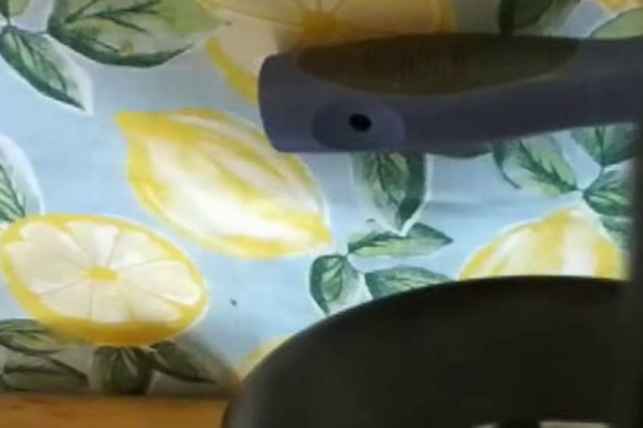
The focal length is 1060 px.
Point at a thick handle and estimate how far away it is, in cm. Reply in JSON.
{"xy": [427, 90], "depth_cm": 30.5}
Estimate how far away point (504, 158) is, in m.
0.36
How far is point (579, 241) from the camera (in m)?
0.39
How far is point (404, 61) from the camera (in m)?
0.31
